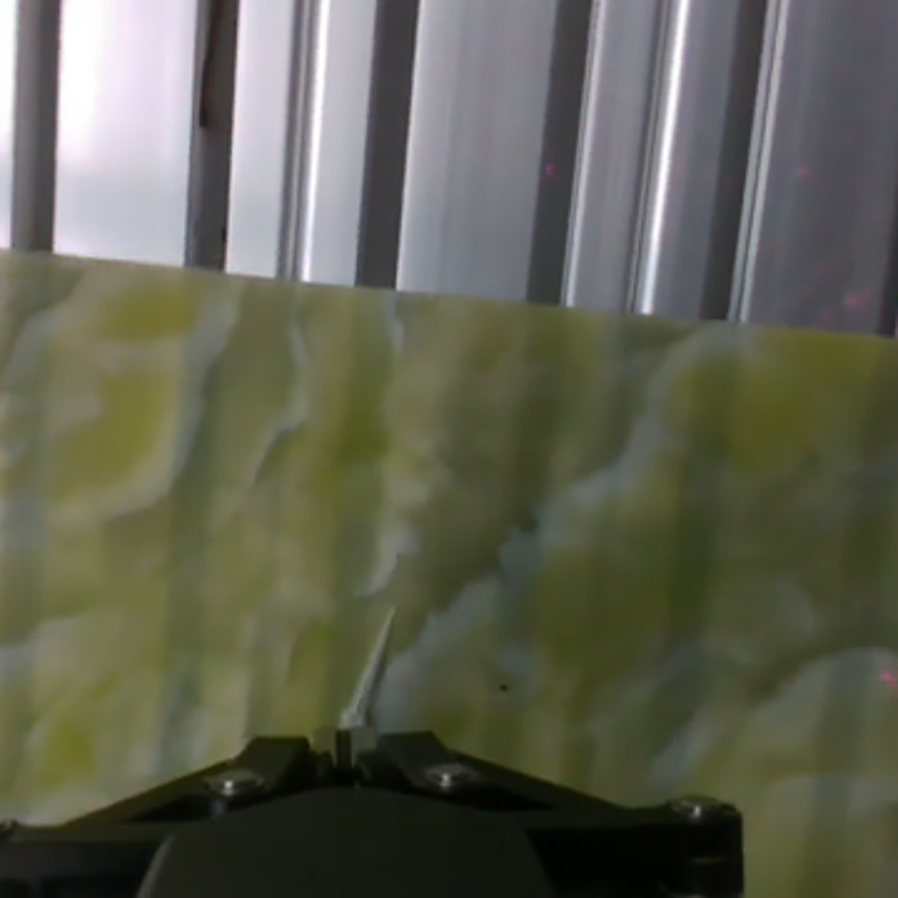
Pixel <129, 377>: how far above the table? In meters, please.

0.000 meters

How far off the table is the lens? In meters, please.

0.263 meters

